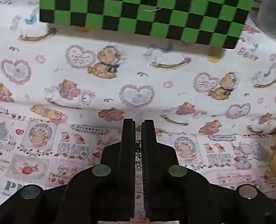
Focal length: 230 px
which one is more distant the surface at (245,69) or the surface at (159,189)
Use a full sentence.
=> Of the surface at (245,69) and the surface at (159,189), the more remote from the camera is the surface at (245,69).
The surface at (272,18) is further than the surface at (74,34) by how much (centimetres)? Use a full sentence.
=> Behind the surface at (74,34), at a greater camera distance, sits the surface at (272,18), by 3.8 centimetres.
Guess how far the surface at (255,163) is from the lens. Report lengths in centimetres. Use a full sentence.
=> The photo places the surface at (255,163) at a depth of 27.6 centimetres.
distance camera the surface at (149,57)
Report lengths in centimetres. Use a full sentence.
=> The z-distance from the camera to the surface at (149,57) is 21.2 centimetres.
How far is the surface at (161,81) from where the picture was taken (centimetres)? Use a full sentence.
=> Along the camera's viewing axis, the surface at (161,81) is 23.3 centimetres out.
